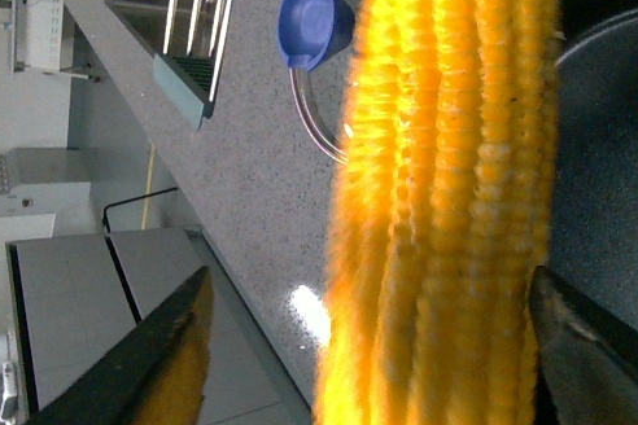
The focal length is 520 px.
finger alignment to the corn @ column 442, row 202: right: 0.7 inches, then up: 0.4 inches
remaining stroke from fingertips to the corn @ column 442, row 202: 0.4 inches
